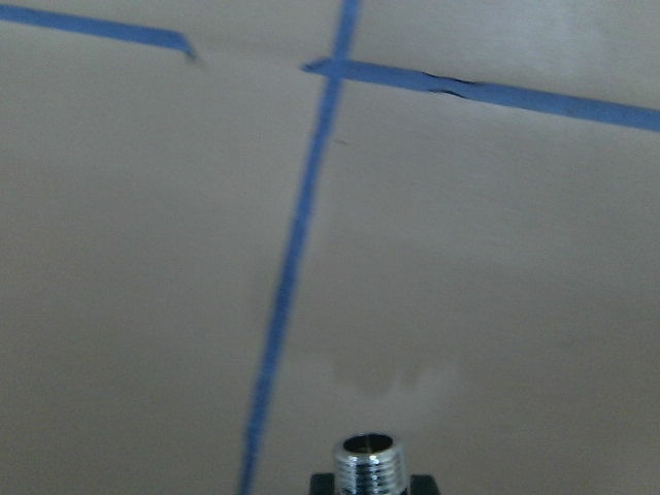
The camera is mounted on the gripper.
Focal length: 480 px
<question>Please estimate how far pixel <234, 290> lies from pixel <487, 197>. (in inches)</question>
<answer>5.3 inches</answer>
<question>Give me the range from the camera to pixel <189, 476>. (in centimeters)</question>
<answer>24.8 centimeters</answer>
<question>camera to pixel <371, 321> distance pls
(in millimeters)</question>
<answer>236 millimeters</answer>
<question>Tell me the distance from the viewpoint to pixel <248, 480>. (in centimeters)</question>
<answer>24.2 centimeters</answer>
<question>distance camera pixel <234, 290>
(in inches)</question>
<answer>9.8 inches</answer>
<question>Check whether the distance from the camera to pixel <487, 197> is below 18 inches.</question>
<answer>Yep</answer>
